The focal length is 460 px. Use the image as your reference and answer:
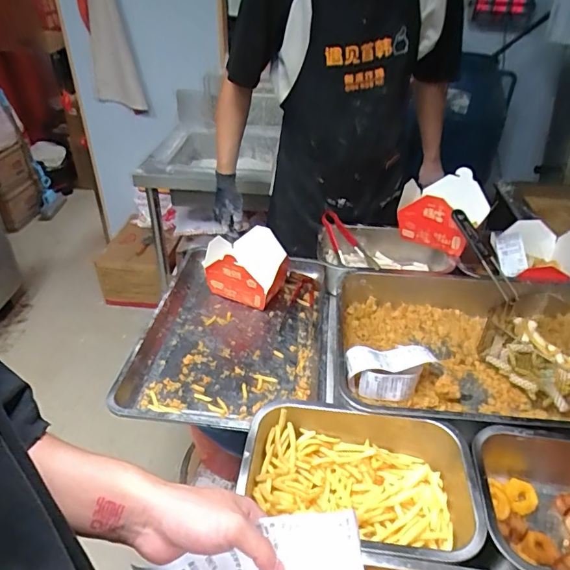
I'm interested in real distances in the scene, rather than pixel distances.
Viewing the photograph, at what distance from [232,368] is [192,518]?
0.62 metres

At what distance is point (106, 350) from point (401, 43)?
1.92m

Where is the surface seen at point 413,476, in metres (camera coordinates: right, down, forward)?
(0.199, 0.295, 0.712)

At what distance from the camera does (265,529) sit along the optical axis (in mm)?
395

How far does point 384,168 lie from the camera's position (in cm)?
123.6

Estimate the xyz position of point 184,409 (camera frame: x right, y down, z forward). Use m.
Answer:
(-0.191, 0.238, 0.879)

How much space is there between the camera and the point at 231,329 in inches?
43.31

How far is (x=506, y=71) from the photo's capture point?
163.3 centimetres

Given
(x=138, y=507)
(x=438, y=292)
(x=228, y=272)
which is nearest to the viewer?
(x=138, y=507)

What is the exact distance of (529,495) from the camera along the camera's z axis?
69.3 centimetres

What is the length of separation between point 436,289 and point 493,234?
23.4 cm

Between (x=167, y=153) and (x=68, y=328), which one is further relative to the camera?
(x=68, y=328)

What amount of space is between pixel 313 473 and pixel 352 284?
45.2 cm

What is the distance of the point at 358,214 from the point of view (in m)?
1.25

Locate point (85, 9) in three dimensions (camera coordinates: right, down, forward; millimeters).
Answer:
(-994, -1372, 2298)

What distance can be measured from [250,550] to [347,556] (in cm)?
8.0

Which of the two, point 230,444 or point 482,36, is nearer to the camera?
point 230,444

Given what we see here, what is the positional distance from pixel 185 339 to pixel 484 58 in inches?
62.21

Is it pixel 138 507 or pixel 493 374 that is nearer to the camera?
pixel 138 507

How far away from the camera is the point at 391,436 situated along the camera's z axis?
2.381 ft

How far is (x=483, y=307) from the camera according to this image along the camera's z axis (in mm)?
1005

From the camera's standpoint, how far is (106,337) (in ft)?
7.76

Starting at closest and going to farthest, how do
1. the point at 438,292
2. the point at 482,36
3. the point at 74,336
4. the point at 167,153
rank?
the point at 438,292
the point at 482,36
the point at 167,153
the point at 74,336
